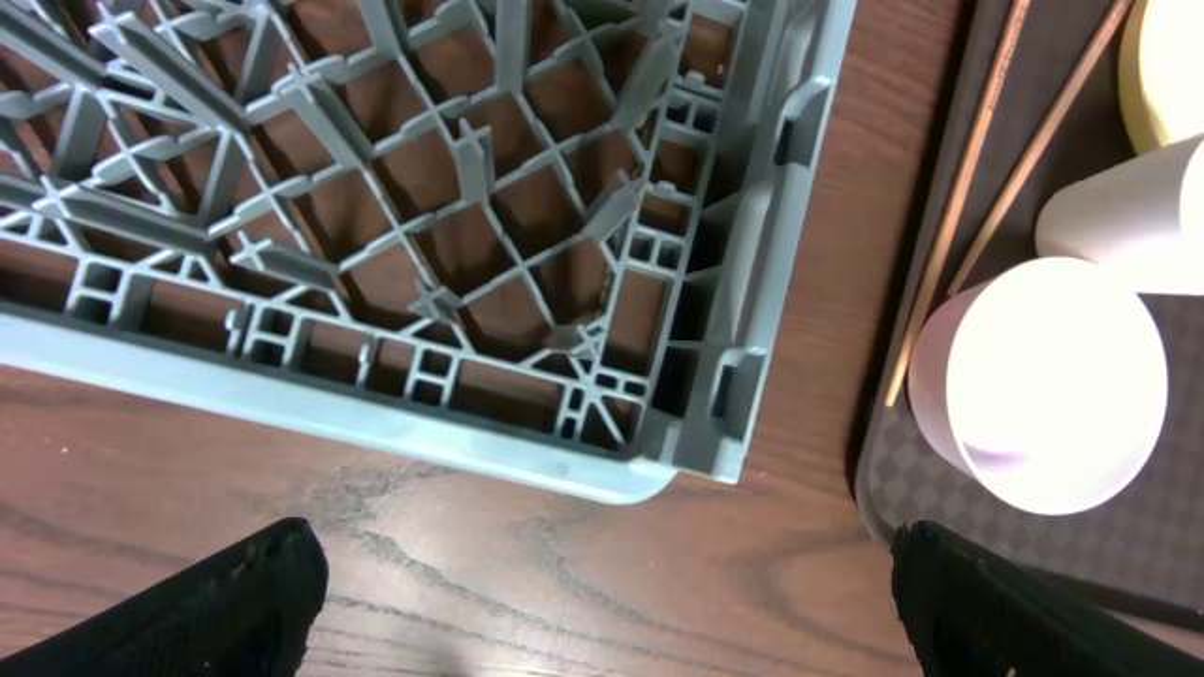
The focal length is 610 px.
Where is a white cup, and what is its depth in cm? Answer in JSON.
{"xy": [1039, 358], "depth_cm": 31.7}
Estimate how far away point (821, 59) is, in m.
0.207
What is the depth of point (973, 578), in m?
0.078
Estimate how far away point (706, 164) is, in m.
0.289
